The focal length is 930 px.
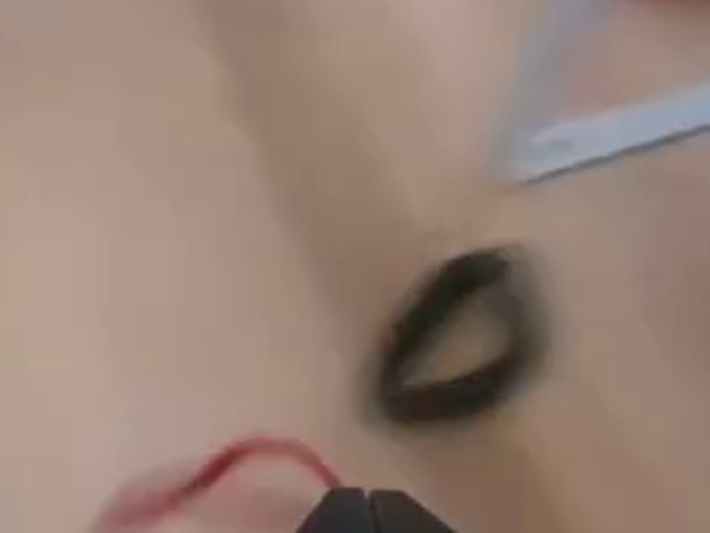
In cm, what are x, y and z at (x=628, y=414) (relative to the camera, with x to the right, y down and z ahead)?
(7.0, 3.9, 24.0)

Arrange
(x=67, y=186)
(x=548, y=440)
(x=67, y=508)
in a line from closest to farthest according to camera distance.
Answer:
1. (x=67, y=508)
2. (x=548, y=440)
3. (x=67, y=186)

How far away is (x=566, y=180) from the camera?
10.90 inches

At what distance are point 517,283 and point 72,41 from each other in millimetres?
150

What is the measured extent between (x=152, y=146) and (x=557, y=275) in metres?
0.119

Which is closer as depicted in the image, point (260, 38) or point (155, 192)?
point (155, 192)

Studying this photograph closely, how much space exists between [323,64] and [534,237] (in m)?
0.084

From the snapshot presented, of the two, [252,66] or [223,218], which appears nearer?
[223,218]

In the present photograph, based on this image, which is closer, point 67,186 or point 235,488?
point 235,488

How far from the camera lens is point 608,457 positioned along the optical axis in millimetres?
233

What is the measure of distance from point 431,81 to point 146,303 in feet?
0.373

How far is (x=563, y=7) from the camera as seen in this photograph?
221mm

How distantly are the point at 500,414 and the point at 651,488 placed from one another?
0.135 ft

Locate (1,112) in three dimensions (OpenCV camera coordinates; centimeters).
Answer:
(-10.2, -4.4, 26.5)

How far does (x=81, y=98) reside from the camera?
27.1cm

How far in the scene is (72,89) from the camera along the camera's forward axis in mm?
272

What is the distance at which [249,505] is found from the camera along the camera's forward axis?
0.215 meters

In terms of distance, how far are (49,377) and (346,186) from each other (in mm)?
98

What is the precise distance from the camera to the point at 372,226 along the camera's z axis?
260 millimetres

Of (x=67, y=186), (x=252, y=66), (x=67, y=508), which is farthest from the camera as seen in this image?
(x=252, y=66)

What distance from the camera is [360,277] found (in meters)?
0.251

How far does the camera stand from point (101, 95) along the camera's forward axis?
27.2cm

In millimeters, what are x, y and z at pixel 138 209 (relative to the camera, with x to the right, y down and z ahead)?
(-60, -15, 254)
